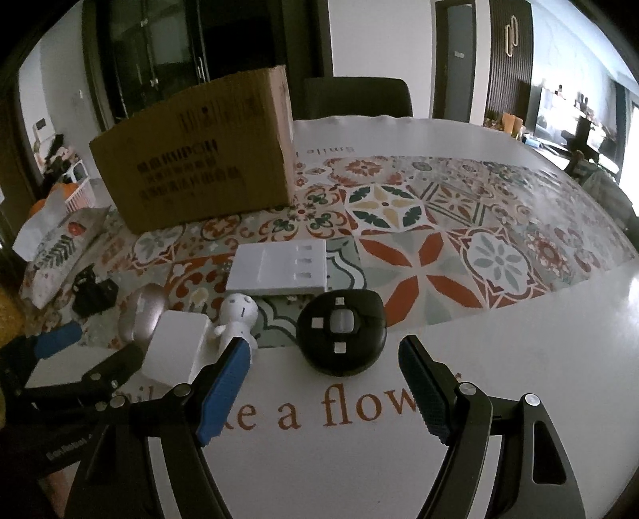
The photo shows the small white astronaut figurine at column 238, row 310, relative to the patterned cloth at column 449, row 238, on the left.
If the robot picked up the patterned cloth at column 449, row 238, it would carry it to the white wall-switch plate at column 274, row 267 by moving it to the left in the frame.
